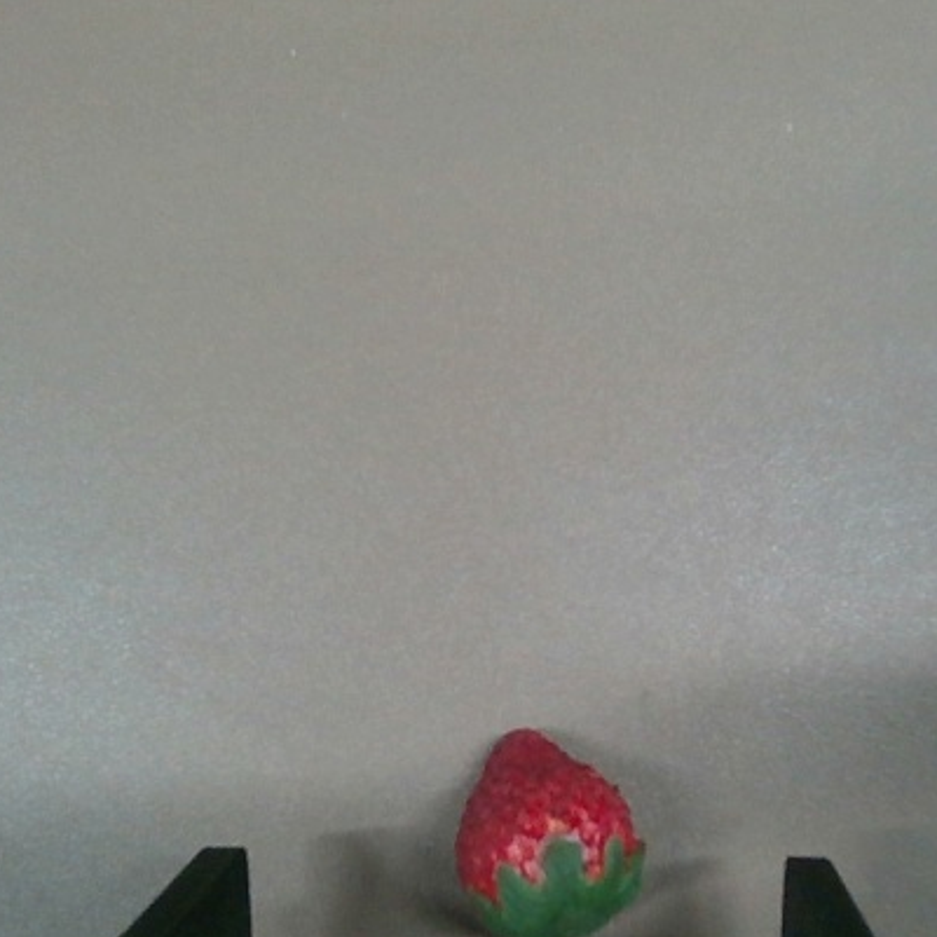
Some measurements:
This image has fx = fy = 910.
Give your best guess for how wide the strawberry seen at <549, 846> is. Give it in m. approx. 0.031 meters
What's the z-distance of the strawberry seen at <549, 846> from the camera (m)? approx. 0.144 meters
